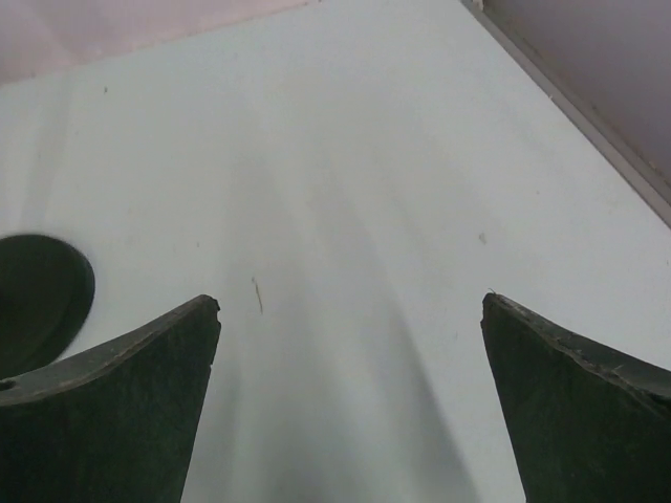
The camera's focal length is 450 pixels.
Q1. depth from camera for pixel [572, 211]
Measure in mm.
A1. 279

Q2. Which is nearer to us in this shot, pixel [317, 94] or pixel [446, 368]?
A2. pixel [446, 368]

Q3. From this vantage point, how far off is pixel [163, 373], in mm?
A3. 107

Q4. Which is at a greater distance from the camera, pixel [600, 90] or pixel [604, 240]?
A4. pixel [600, 90]

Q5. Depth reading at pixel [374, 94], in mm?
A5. 369

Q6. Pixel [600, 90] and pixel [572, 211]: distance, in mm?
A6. 154

